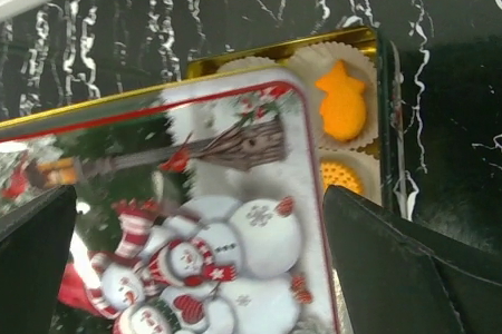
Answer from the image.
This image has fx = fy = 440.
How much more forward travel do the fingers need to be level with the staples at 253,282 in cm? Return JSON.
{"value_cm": null}
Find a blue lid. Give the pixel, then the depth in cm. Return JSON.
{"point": null, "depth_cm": null}
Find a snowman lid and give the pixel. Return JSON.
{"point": [210, 236]}
